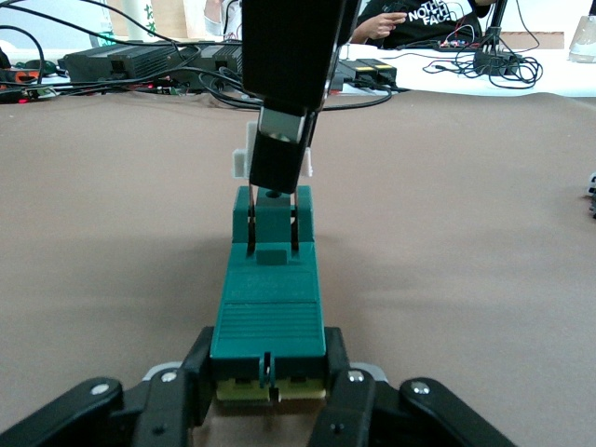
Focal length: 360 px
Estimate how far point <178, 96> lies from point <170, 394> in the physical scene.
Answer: 0.569 m
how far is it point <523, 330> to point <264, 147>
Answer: 0.154 m
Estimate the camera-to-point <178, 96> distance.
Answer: 0.583 m
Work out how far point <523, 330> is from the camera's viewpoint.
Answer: 0.178 m
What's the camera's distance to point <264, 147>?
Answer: 0.155 m
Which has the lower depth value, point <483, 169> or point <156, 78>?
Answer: point <483, 169>
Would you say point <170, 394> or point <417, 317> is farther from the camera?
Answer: point <417, 317>
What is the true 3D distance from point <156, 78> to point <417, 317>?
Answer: 0.575 m
